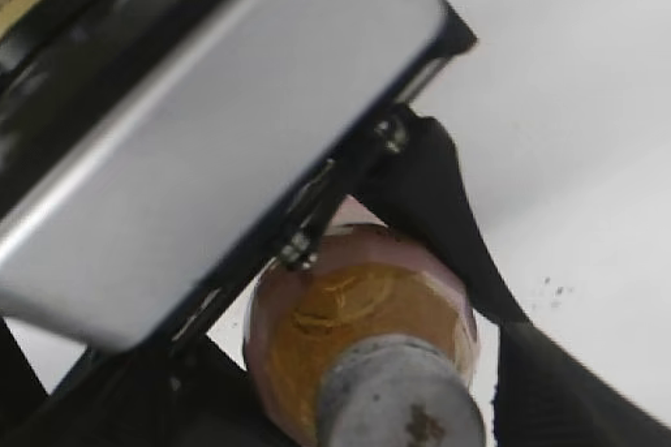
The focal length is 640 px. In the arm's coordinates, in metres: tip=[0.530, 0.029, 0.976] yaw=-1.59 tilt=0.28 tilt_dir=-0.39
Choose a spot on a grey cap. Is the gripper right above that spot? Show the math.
Grey cap: at (399, 418)
Spot straight below the gripper: (339, 375)
Gap right in the image ≈ 0.009 m
Gap up in the image ≈ -0.006 m
Image right, in the arm's axes = (cos(yaw), sin(yaw)) = (cos(-1.59), sin(-1.59)) = (-0.019, -1.000)
Image up, in the arm's axes = (-sin(yaw), cos(yaw)) = (1.000, -0.019)
Move = gap right * image right + gap up * image up = 0.009 * (-0.019, -1.000) + (-0.006) * (1.000, -0.019) = (-0.006, -0.009) m
New position = tip + move = (0.530, 0.029) + (-0.006, -0.009) = (0.524, 0.020) m
Distance to move = sqrt((-0.006)^2 + (-0.009)^2) = 0.011 m
Lined up (within 0.02 m)? 0.011 < 0.02, so yes
